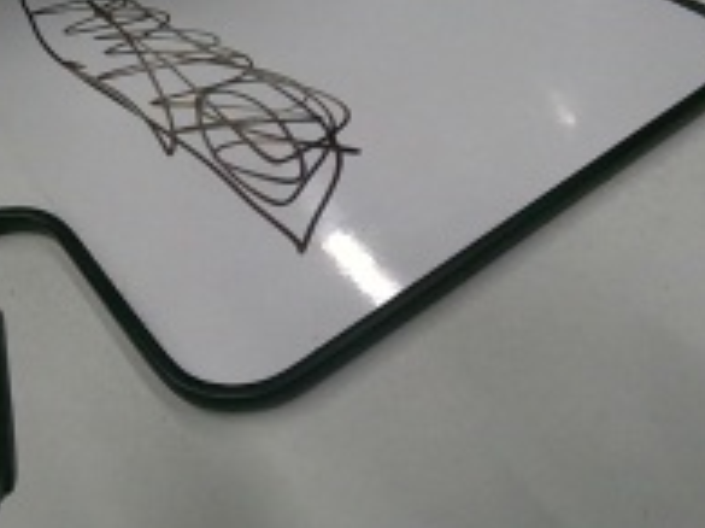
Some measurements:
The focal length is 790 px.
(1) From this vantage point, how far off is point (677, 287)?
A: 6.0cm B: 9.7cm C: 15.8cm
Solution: C: 15.8cm
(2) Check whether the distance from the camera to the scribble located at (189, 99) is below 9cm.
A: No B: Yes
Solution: A: No
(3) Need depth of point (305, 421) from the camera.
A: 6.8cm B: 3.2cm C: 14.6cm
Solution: C: 14.6cm
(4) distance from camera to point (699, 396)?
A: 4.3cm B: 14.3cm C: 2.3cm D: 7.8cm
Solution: B: 14.3cm
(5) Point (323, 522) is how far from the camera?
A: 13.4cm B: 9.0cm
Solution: A: 13.4cm
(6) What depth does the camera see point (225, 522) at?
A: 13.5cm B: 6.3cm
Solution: A: 13.5cm
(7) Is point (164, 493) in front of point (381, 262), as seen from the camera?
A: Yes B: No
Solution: A: Yes
